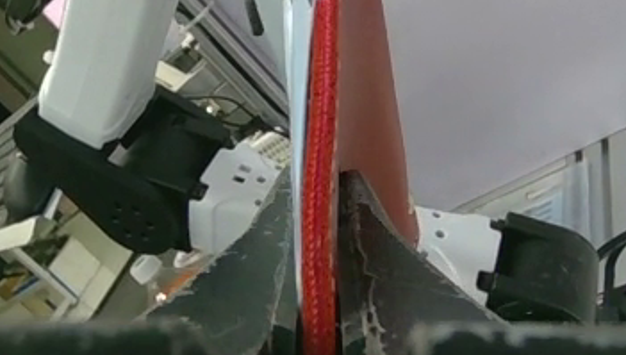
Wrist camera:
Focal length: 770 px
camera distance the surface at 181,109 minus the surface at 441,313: 447 mm.
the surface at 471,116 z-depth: 796 mm.
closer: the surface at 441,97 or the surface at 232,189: The surface at 232,189.
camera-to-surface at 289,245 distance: 103 mm.
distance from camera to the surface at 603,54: 707 mm.
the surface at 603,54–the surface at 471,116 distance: 149 mm.
